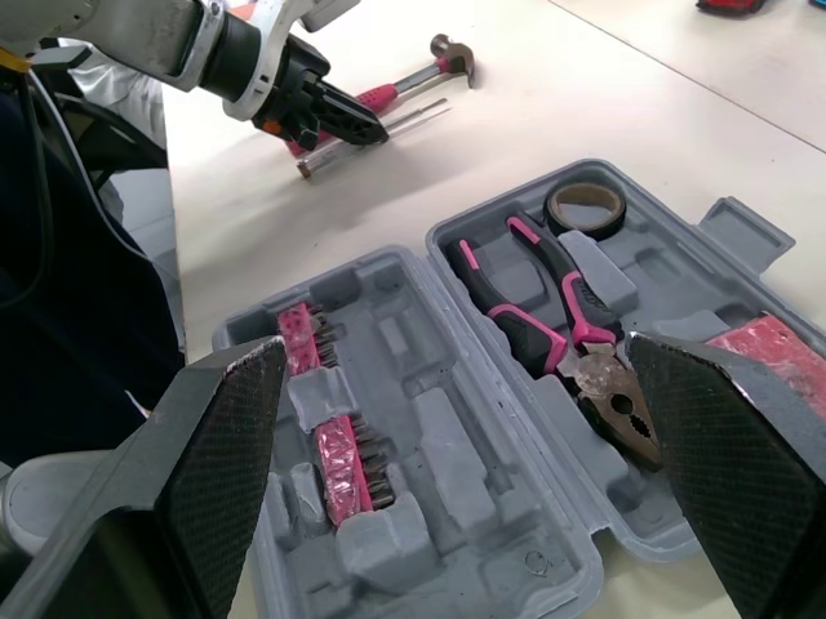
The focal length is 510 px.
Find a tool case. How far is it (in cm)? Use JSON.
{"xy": [506, 482], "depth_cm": 19.7}
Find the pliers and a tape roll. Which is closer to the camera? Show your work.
Pliers: at (598, 379), depth ≈ 21.2 cm
Tape roll: at (584, 194), depth ≈ 28.8 cm
Depths: 21.2 < 28.8
Closer to the camera: pliers
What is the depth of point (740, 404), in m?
0.07
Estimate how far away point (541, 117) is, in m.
0.36
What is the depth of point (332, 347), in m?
0.26
